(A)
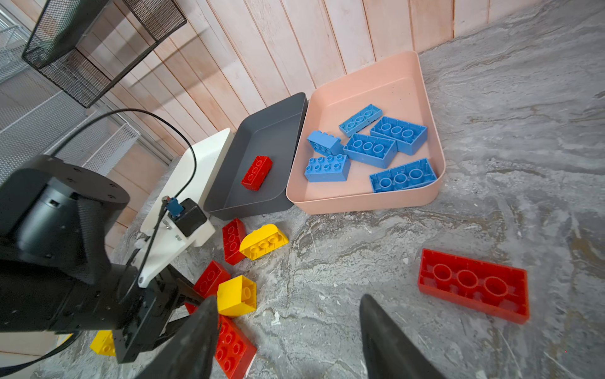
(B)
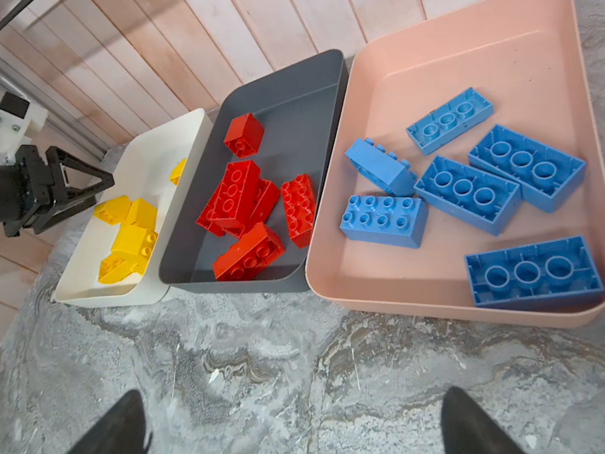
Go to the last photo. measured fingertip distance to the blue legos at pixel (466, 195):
21.4cm.
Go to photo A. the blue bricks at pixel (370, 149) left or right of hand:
Right.
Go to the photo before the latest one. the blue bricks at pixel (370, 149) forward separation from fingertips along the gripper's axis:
21.6cm.
